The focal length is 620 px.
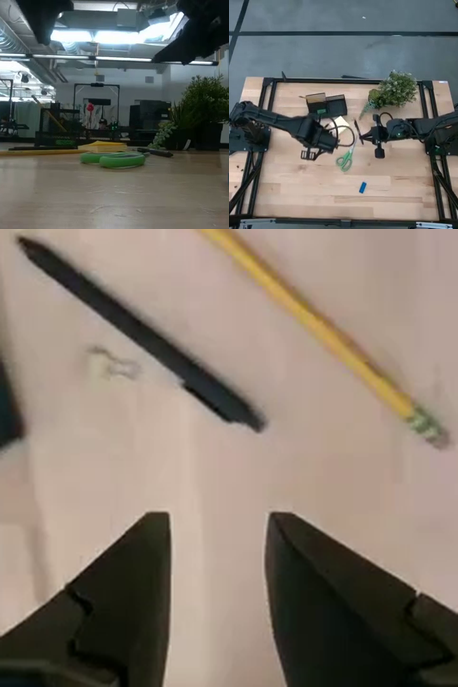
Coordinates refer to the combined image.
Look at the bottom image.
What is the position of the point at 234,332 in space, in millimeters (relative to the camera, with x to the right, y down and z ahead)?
(2, -56, 278)

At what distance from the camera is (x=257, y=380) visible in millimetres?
285

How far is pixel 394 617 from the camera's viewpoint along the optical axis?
2.78 inches

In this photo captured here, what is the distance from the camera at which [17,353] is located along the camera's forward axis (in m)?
0.305

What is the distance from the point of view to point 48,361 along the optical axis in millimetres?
303

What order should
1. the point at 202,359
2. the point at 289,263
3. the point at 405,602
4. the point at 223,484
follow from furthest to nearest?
the point at 223,484
the point at 202,359
the point at 289,263
the point at 405,602

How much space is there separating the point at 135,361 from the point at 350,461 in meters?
0.111

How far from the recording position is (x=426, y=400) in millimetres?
273

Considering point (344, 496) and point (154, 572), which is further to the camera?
point (344, 496)

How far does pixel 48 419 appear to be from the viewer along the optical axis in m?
0.316

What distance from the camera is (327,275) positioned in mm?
261

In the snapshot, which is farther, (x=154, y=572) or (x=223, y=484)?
(x=223, y=484)

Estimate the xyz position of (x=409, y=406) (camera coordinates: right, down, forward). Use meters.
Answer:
(0.075, -0.022, 0.272)

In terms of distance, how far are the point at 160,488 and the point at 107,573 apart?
241mm

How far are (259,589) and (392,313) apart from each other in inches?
6.03

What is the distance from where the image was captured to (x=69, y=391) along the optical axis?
307 millimetres

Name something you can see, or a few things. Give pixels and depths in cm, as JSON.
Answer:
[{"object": "pen", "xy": [141, 338], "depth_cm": 28.3}]

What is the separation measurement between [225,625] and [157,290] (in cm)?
18.3
